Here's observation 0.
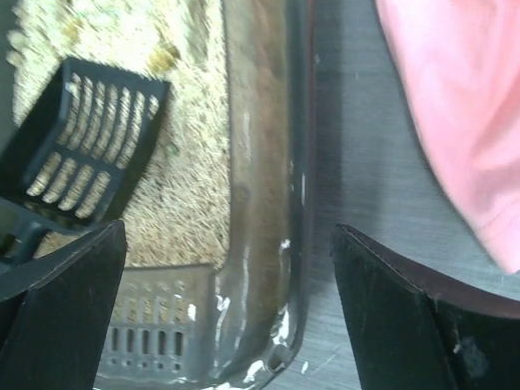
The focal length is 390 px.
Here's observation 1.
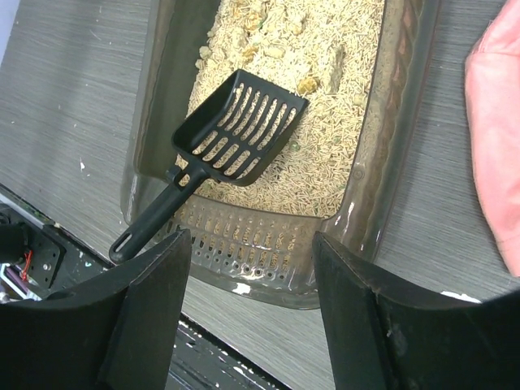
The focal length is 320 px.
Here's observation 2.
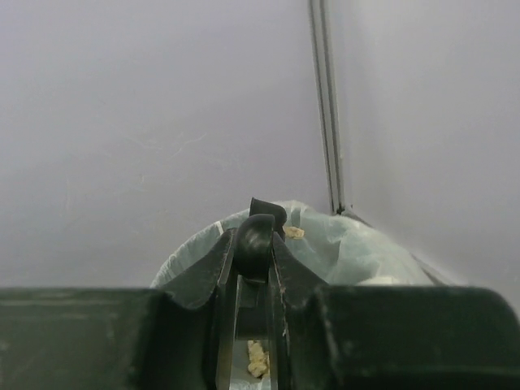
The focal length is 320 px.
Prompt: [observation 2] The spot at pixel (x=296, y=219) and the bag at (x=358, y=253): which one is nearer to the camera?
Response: the bag at (x=358, y=253)

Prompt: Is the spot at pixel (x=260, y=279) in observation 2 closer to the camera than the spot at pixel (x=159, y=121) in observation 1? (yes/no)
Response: yes

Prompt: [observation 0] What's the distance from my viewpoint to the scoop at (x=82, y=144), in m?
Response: about 0.272 meters

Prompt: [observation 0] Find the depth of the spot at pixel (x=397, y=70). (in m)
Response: about 0.228 meters

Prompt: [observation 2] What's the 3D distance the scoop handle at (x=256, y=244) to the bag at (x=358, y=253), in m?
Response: about 0.232 meters

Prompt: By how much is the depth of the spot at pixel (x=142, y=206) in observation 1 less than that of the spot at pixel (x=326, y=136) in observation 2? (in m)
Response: 0.448 meters

